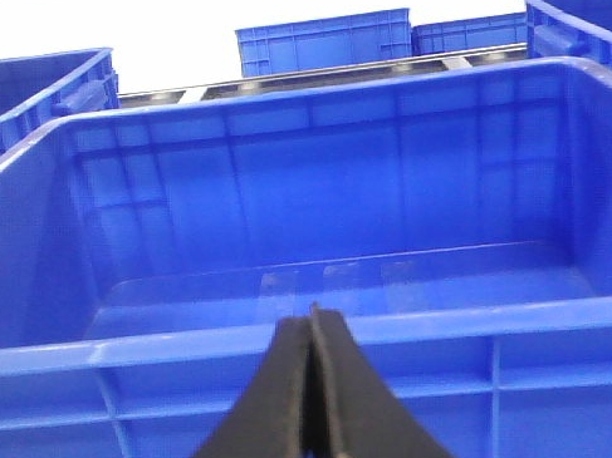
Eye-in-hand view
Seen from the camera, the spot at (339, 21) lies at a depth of 1.49 meters.
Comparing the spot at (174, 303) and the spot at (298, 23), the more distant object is the spot at (298, 23).
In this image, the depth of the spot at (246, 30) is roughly 1.50 meters.
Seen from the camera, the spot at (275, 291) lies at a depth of 0.53 meters.
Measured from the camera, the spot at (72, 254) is 0.50 meters away.
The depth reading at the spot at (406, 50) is 1.51 meters.
